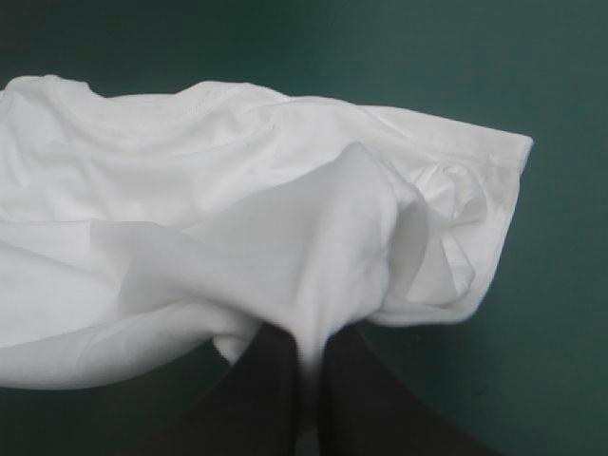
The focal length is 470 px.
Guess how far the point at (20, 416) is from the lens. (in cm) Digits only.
32.8
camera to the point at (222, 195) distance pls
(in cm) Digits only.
31.1
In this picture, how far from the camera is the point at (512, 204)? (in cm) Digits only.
28.2
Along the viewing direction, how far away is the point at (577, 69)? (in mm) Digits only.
290
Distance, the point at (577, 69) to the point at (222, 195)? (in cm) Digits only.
23.5
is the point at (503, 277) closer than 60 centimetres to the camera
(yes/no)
yes
